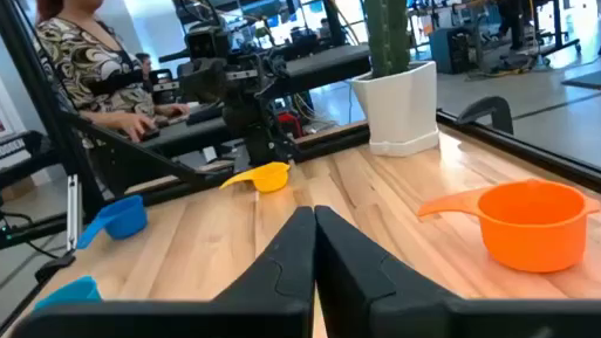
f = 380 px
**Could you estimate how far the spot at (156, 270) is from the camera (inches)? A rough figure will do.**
Roughly 20 in from the viewpoint.

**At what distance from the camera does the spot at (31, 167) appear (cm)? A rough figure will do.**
It's about 71 cm away.

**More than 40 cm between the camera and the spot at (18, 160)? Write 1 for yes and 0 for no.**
1

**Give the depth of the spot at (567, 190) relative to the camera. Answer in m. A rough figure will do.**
Close to 0.35 m.

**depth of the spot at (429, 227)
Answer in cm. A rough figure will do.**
I'd say 45 cm.

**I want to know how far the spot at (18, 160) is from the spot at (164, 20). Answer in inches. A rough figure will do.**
Best guess: 208 in.

